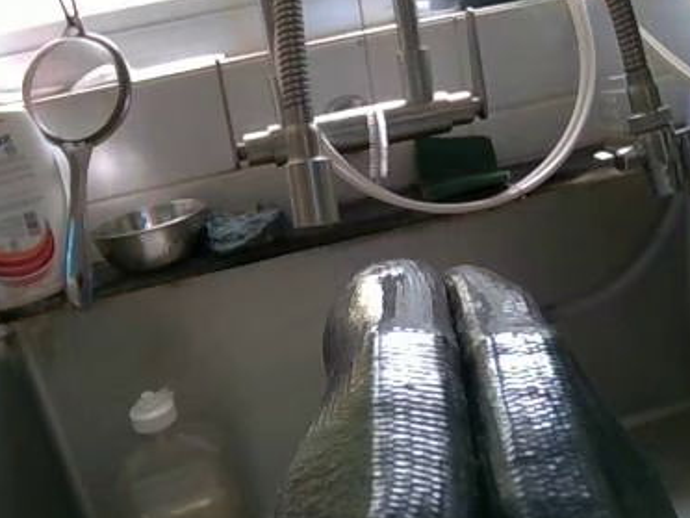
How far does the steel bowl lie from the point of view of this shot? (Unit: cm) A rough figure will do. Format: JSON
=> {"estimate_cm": 52}
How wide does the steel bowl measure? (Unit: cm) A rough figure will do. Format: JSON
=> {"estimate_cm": 8}
